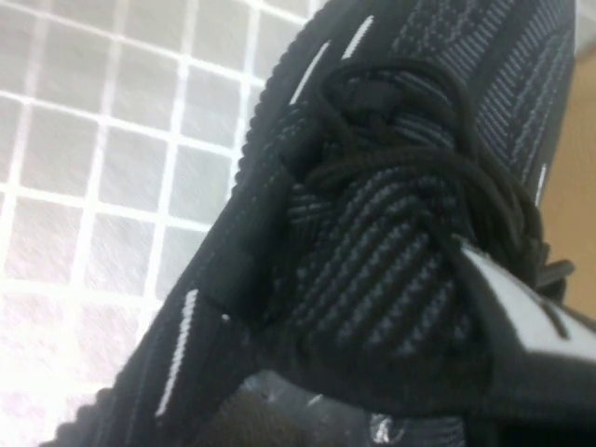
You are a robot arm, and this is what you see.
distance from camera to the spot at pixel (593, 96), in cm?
35.2 cm
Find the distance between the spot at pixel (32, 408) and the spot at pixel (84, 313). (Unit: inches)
2.1 in
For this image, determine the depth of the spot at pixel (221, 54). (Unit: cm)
35.2 cm
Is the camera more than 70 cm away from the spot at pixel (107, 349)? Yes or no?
No
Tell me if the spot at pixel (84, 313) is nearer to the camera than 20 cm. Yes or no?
No
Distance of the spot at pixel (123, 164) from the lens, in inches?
12.7 in
